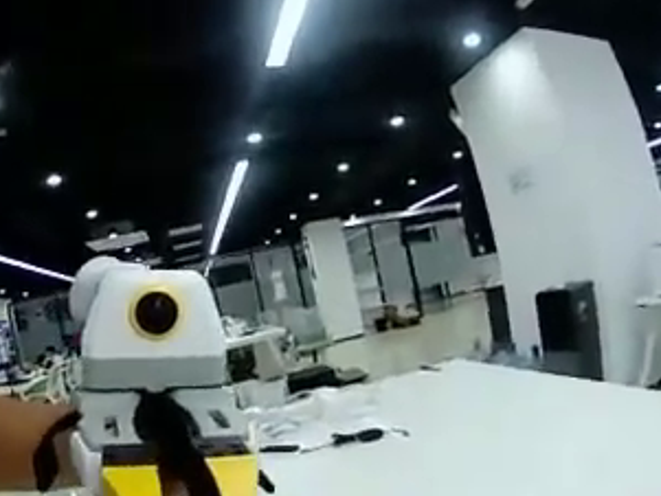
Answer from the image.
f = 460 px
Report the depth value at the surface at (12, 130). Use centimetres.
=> approx. 270.9 centimetres
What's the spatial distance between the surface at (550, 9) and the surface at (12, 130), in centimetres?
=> approx. 396.0 centimetres
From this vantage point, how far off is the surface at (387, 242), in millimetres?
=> approx. 5996 millimetres
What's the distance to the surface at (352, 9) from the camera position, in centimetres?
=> approx. 263.1 centimetres
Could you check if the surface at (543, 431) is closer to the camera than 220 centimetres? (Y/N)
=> Y
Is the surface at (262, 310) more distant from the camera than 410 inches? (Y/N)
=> N
